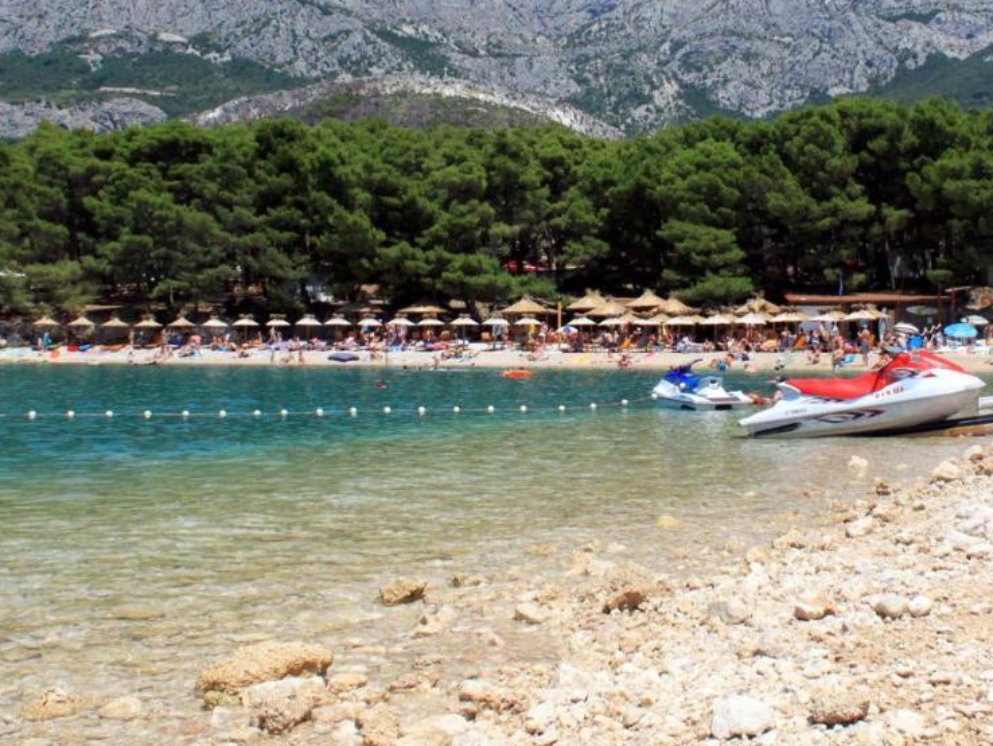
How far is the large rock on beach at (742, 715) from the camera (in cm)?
646.5
